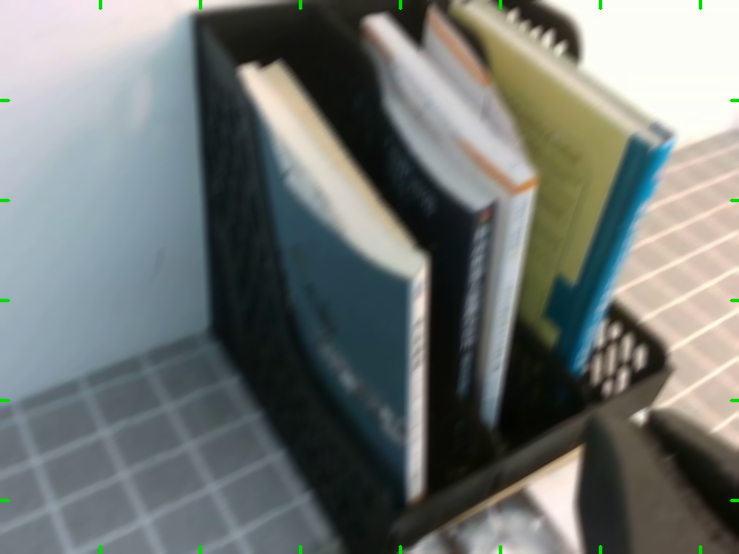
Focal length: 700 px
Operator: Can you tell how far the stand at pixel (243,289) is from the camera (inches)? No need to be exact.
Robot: 20
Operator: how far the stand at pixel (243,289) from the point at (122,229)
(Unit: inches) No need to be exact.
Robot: 4
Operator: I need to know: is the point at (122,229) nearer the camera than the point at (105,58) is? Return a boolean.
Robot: false
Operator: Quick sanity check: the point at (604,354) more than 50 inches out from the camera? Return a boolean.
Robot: false
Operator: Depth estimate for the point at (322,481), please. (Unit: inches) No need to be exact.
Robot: 19
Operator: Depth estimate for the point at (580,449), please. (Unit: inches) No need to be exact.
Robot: 20
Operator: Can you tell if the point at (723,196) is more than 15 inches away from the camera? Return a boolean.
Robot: true
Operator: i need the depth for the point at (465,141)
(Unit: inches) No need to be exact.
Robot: 15
